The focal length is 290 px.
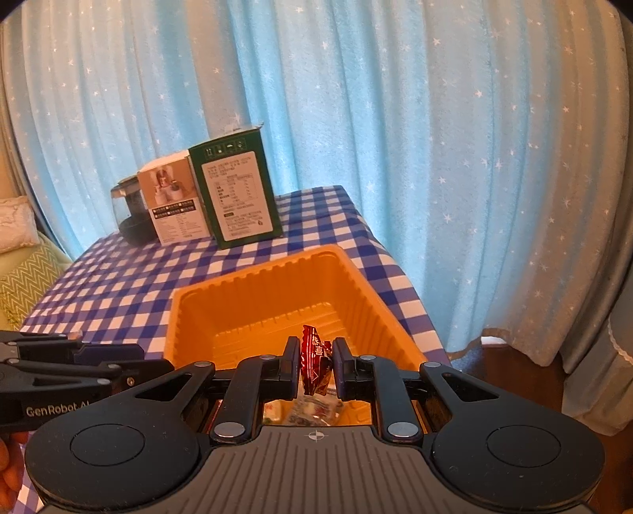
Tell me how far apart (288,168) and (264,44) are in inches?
14.62

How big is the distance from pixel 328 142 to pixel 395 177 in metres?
0.206

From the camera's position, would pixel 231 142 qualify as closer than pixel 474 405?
No

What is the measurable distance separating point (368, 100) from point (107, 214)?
107.9cm

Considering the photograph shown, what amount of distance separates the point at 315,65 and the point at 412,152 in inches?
13.06

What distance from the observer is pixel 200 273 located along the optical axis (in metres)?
0.484

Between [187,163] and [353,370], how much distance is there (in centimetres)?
56.2

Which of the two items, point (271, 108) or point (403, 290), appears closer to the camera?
point (403, 290)

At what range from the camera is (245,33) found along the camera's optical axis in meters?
0.578

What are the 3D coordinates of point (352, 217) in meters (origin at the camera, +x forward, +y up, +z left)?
(0.565, 0.109, -0.073)

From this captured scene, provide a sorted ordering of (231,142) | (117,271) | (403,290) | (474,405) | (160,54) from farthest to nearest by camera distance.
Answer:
(160,54)
(117,271)
(231,142)
(403,290)
(474,405)

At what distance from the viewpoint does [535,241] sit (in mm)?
794

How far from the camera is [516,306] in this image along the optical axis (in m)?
0.954

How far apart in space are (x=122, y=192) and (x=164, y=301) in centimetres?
36.5

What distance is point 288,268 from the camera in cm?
35.8

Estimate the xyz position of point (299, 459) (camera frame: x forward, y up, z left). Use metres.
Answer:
(0.049, -0.035, 0.003)

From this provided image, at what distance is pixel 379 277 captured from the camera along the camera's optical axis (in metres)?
0.403

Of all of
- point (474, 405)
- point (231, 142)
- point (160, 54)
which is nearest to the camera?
point (474, 405)

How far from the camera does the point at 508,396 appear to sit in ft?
0.202

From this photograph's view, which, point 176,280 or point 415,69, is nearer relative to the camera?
point 176,280

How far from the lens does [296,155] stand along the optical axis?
0.742 meters

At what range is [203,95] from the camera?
0.621 meters

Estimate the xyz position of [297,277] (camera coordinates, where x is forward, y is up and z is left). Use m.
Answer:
(0.363, -0.004, 0.021)
